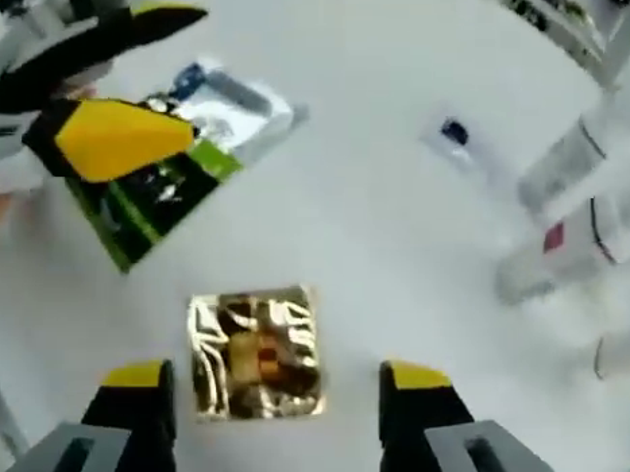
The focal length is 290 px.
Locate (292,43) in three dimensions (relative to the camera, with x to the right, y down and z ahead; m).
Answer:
(-0.016, -0.189, 0.236)

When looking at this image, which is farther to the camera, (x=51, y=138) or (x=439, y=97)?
(x=439, y=97)

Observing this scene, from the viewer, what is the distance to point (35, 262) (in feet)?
0.43

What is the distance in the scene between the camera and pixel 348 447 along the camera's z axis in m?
0.12

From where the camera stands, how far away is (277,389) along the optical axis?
12.5cm

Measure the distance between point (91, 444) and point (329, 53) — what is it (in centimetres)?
30.5

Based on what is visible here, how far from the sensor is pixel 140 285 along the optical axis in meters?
0.14

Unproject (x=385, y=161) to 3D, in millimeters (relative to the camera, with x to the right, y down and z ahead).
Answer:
(48, -50, 184)

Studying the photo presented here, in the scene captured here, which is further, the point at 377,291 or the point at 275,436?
the point at 377,291

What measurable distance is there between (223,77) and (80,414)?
26.8 centimetres

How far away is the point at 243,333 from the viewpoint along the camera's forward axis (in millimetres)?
134

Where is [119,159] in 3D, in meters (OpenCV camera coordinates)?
(-0.063, -0.026, 0.075)

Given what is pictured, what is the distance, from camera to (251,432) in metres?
0.12

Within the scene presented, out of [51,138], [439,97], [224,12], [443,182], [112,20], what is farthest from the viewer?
[224,12]

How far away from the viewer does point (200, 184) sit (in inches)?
6.35

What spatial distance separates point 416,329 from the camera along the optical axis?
0.14 m

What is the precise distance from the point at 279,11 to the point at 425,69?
188 mm

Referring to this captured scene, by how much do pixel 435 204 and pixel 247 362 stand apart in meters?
0.15

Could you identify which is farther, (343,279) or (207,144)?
(207,144)

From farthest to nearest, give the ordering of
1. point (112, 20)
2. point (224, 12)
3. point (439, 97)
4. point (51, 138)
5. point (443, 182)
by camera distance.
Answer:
point (224, 12) > point (439, 97) > point (443, 182) > point (112, 20) > point (51, 138)

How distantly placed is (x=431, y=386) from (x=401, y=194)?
11.7cm

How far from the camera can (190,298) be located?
5.43 inches

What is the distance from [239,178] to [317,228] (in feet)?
0.19
